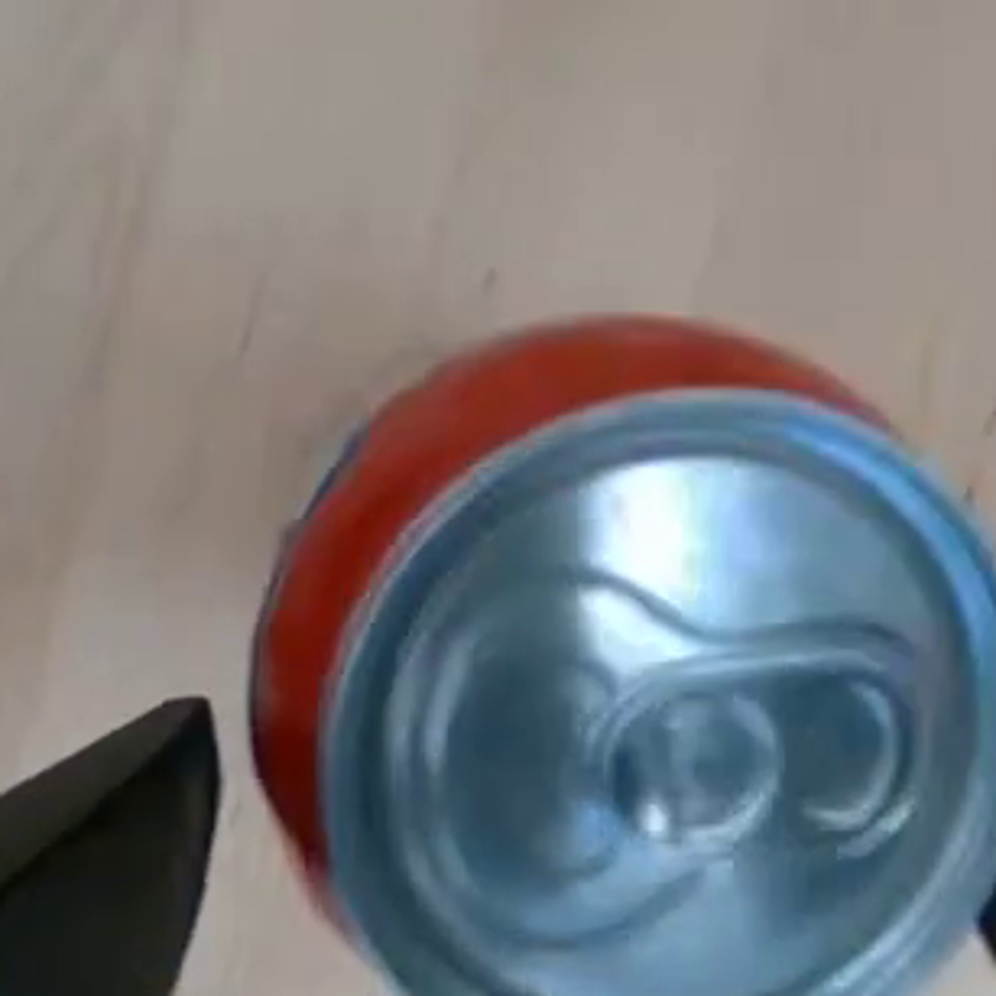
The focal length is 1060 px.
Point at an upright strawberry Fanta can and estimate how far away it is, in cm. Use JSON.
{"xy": [643, 702], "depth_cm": 7.7}
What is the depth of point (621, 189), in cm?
18.8
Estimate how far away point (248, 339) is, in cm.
18.5
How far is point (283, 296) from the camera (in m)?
0.184
